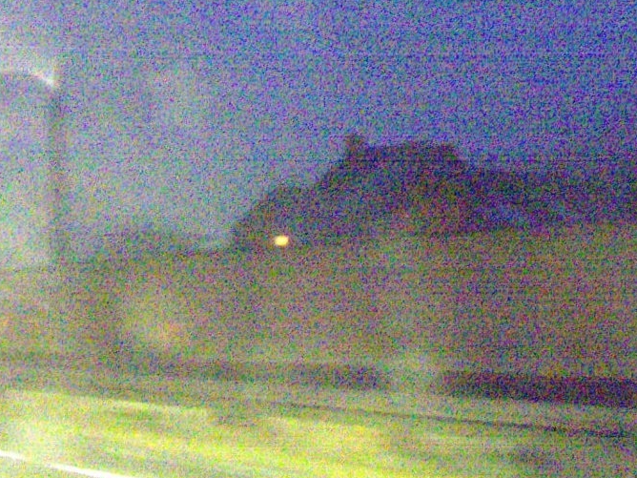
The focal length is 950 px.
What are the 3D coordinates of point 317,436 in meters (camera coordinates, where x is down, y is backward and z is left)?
(1.99, -9.90, 0.00)

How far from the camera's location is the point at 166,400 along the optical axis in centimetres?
1036

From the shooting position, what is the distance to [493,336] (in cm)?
835

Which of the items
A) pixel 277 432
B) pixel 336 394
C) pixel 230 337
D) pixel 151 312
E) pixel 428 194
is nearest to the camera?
pixel 336 394

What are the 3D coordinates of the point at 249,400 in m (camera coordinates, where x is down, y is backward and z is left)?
(1.54, -9.46, 0.66)

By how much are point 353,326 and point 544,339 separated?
239 cm

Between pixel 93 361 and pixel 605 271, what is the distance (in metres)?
8.56

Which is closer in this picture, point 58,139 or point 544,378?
point 544,378

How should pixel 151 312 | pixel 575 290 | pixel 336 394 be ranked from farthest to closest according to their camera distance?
pixel 151 312, pixel 336 394, pixel 575 290

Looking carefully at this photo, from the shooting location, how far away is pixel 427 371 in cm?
894

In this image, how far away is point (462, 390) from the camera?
338 inches

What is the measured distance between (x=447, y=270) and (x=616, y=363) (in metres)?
1.94

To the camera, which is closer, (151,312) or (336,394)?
(336,394)

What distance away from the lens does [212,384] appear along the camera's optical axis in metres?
9.68

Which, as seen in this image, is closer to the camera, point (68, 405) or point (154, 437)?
point (154, 437)

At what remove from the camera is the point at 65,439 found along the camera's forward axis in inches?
470

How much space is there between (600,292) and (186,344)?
614cm

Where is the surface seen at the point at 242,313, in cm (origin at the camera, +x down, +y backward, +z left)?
(84, -1123, 84)

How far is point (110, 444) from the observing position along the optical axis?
36.6 feet

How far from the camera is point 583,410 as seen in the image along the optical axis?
6376 millimetres

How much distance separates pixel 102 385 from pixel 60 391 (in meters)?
0.96

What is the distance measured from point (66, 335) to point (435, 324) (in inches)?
295

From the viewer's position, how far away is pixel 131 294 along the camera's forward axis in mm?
13229
